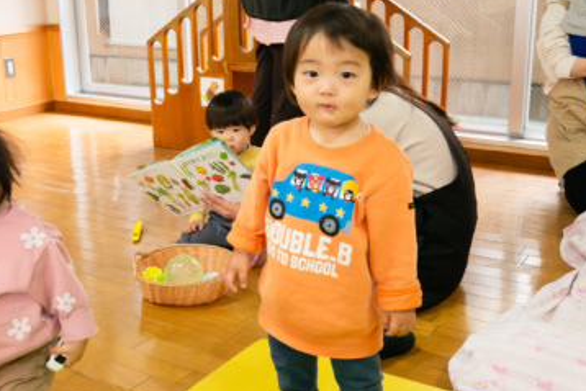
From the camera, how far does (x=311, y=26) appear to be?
123cm

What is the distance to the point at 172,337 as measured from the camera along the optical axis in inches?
83.6

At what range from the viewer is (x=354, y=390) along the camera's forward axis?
1.33 metres

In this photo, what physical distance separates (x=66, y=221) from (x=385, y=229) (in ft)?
7.03

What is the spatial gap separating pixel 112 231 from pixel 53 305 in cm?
176

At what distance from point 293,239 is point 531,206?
222 centimetres

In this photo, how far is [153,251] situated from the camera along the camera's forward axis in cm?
252

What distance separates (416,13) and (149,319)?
8.26 feet

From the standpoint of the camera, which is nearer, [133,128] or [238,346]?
[238,346]

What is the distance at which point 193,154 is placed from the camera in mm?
2384

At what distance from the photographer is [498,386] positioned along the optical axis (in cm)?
171

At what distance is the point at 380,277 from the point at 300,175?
0.21m

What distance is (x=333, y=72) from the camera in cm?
121

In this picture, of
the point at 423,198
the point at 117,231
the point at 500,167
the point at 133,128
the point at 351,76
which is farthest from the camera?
the point at 133,128

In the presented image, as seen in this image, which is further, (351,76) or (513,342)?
(513,342)

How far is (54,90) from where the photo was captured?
546 centimetres

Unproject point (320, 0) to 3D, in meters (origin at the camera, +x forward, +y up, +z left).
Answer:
(2.73, 0.69, -0.09)

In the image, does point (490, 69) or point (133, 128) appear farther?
point (133, 128)

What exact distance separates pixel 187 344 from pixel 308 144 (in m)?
0.98

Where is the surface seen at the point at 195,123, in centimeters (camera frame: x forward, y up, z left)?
(430, 41, 55)

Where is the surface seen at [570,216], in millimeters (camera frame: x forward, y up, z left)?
(3133, -83, -1092)

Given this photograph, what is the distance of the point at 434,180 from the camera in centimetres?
217

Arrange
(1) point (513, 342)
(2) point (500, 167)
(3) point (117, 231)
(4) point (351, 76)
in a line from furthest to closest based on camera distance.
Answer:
1. (2) point (500, 167)
2. (3) point (117, 231)
3. (1) point (513, 342)
4. (4) point (351, 76)
